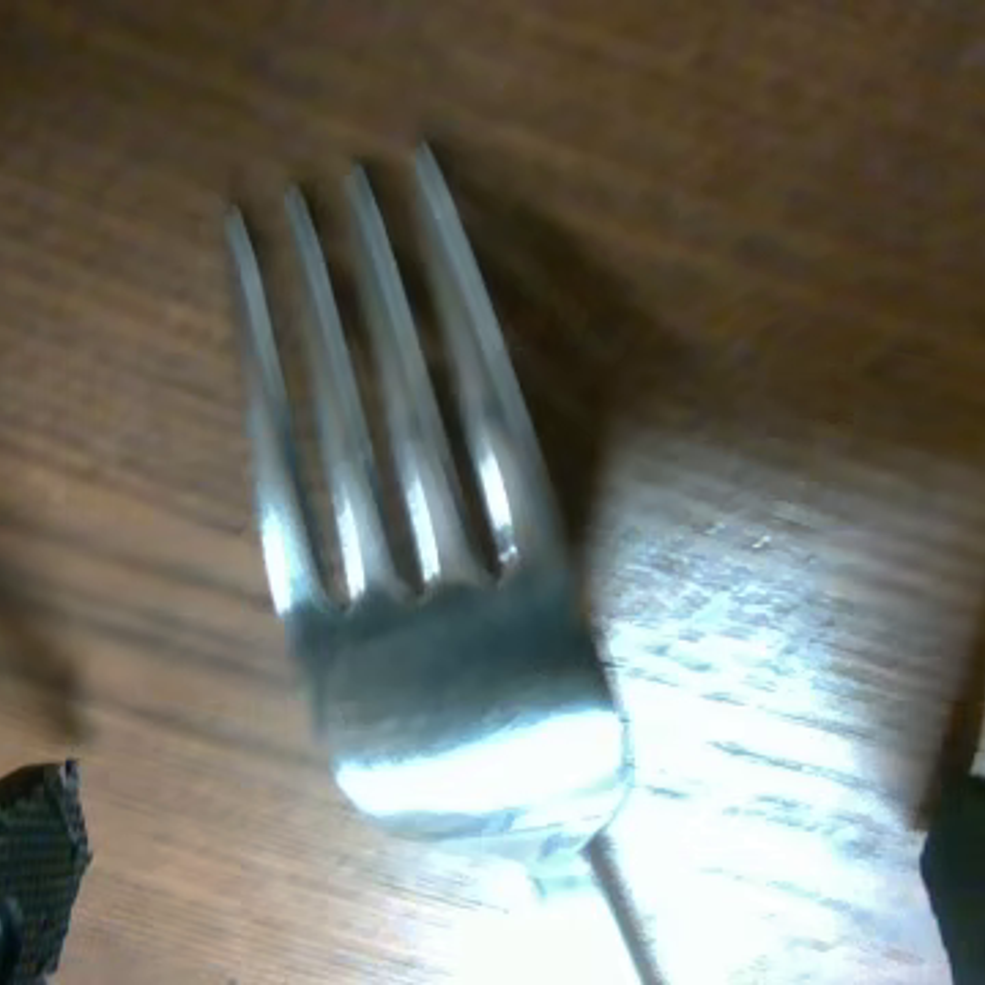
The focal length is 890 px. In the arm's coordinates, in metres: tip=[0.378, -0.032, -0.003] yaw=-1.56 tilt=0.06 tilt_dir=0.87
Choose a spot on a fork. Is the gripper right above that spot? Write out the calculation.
Fork: at (458, 685)
Going straight down, the gripper lands at: (497, 771)
Offset right in the image: about -0.003 m
Offset up in the image: about 0.018 m
Image right, in the arm's axes = (cos(yaw), sin(yaw)) = (cos(-1.56), sin(-1.56)) = (0.011, -1.000)
Image up, in the arm's axes = (-sin(yaw), cos(yaw)) = (1.000, 0.011)
Move = offset right * image right + offset up * image up = -0.003 * (0.011, -1.000) + 0.018 * (1.000, 0.011) = (0.018, 0.003) m
Target = tip + move = (0.378, -0.032) + (0.018, 0.003) = (0.396, -0.029) m
Distance to move = sqrt(0.018^2 + 0.003^2) = 0.018 m
Lined up (within 0.02 m)? 0.018 < 0.02, so yes
